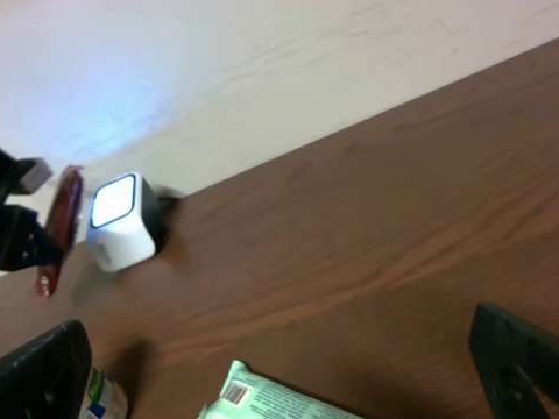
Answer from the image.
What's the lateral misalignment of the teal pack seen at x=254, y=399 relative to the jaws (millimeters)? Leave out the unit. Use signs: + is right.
-11
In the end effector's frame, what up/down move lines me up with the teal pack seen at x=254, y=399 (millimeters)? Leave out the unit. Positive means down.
148
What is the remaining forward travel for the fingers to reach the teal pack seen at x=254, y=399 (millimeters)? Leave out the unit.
102
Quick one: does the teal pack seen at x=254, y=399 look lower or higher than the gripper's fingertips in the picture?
lower
